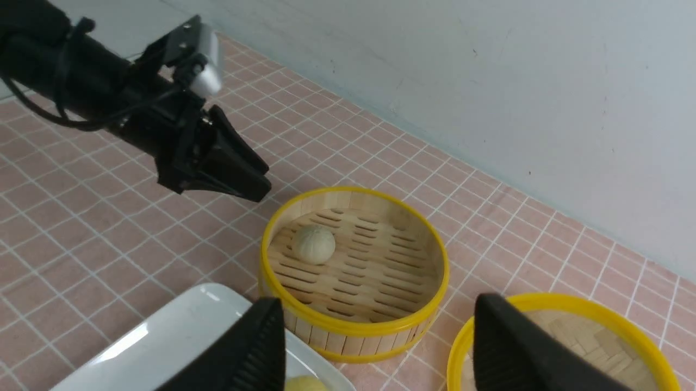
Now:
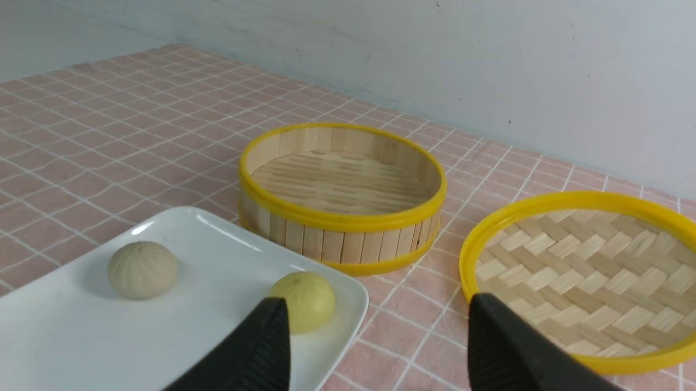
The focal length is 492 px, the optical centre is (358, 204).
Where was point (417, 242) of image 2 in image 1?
[413, 335]
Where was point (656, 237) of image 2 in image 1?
[631, 361]
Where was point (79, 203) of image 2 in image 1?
[119, 259]
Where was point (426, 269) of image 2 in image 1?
[418, 358]
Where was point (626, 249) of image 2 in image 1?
[602, 367]
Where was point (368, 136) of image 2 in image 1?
[385, 202]
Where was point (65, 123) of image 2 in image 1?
[107, 150]
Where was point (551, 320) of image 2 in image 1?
out of view
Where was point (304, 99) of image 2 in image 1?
[332, 120]
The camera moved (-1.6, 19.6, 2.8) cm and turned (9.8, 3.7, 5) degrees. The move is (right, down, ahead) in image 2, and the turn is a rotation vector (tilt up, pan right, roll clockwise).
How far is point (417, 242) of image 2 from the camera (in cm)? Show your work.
Same point in image 1: (413, 335)
Lens distortion: small
Corrected for the turn = (413, 335) rotated by (-9.8, -3.7, -5) degrees = (399, 425)
Shift in y = 425 - 242 = 183 px
Pixels from centre = 425 - 204 = 221 px
Depth = (focal length · move down - pixels from centre · move ahead) / shift = (492 · 19.6 - 221 · 2.8) / 183 = (9643.2 - 618.8) / 183 = 9024.4 / 183 = 49.3 cm
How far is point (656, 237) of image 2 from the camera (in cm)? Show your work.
Same point in image 1: (631, 361)
Lens distortion: small
Corrected for the turn = (631, 361) rotated by (-9.8, -3.7, -5) degrees = (624, 428)
Shift in y = 428 - 237 = 191 px
Pixels from centre = 428 - 204 = 224 px
Depth = (focal length · move down - pixels from centre · move ahead) / shift = (492 · 19.6 - 224 · 2.8) / 191 = (9643.2 - 627.2) / 191 = 9016 / 191 = 47.2 cm
